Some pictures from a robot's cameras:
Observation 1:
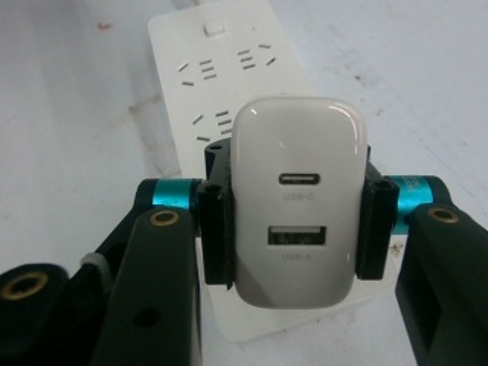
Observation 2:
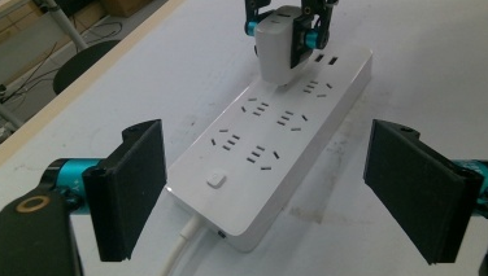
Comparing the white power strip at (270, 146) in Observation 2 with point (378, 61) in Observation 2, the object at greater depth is point (378, 61) in Observation 2.
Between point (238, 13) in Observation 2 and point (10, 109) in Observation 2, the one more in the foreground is point (238, 13) in Observation 2.
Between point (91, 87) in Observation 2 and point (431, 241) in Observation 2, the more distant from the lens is point (91, 87) in Observation 2.
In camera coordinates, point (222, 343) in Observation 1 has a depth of 170 mm.
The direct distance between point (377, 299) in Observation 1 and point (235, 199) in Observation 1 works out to 134 mm.
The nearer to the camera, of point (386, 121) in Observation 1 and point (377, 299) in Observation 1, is point (377, 299) in Observation 1.
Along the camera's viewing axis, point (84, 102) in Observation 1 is 244 mm out.
